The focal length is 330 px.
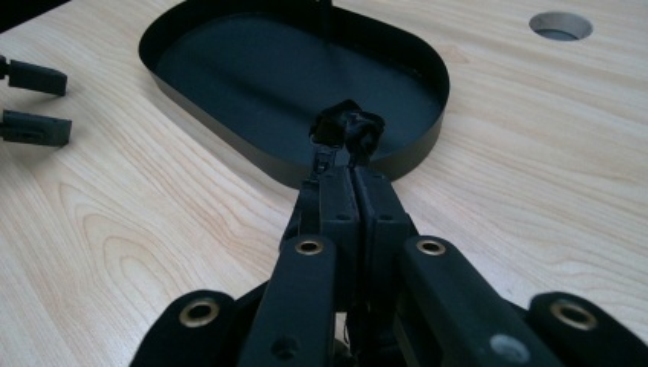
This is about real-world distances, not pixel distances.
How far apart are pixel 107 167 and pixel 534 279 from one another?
0.29 m

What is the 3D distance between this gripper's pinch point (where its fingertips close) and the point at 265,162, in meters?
0.12

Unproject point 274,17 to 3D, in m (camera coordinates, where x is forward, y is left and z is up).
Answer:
(0.353, 0.052, 0.176)

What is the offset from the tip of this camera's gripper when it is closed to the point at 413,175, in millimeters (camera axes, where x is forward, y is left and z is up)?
(104, -50, 12)

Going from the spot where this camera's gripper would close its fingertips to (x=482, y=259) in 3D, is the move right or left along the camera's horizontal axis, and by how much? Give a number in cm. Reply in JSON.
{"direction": "right", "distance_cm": 7.7}

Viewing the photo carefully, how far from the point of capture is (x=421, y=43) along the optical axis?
0.25 m

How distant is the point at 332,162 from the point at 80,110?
285 millimetres

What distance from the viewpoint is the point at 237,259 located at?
0.643 feet

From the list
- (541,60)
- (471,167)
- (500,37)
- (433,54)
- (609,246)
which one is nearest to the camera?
(609,246)

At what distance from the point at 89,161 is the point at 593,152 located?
362 mm

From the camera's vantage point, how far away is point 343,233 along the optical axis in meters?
0.08

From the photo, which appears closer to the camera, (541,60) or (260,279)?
(260,279)

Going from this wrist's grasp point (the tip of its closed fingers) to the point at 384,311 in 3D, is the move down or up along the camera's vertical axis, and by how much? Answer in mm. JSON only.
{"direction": "down", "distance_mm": 27}

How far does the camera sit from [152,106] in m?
0.29

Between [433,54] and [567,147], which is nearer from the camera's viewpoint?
[567,147]

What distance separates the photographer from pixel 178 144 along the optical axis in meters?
0.26

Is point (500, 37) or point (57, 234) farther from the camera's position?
point (500, 37)

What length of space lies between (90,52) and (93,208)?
23.2cm

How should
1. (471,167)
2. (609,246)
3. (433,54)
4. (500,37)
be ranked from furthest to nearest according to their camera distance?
(500,37)
(433,54)
(471,167)
(609,246)

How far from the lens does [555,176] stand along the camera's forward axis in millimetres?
204

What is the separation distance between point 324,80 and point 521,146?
0.16 m

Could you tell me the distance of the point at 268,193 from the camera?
222 mm

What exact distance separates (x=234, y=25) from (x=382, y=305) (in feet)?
1.17

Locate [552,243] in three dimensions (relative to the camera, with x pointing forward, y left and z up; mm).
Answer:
(180, -125, -33)

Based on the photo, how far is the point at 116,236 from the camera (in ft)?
0.71

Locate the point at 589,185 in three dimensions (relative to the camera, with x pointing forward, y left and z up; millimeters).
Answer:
(198, -159, -2)

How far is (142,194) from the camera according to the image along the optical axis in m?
0.23
